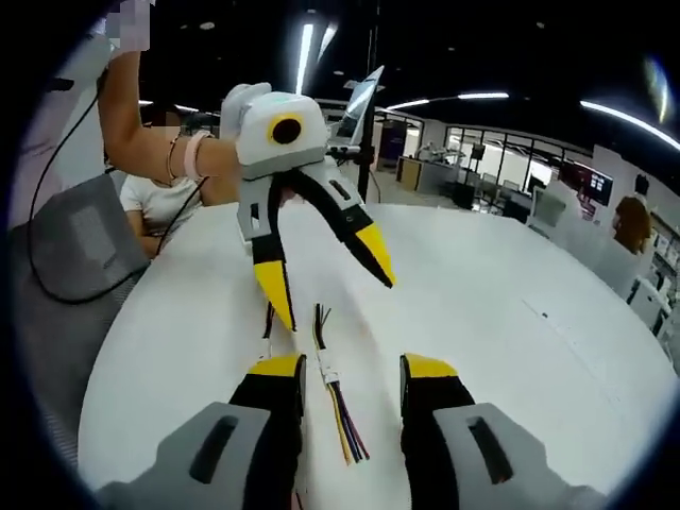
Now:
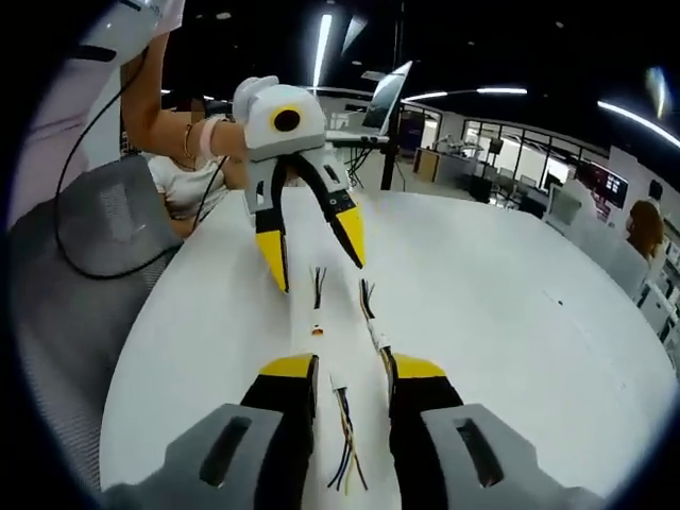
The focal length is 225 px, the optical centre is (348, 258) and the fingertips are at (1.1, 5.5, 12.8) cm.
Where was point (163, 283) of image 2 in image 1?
[133, 300]
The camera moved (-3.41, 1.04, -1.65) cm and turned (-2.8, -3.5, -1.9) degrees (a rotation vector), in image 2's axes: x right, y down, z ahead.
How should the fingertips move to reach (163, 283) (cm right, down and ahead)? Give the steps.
Match in image 1: (133, 300)
Lens distortion: too large to triangulate
Estimated depth ≈ 20.7 cm
Right of the camera ≈ -23.0 cm
Down from the camera ≈ 3.1 cm
Offset = (right, down, depth) − fingertips = (-23.0, 3.1, 20.7) − (1.1, 5.5, 12.8) = (-24.1, -2.4, 7.9) cm
Between the fingers? no
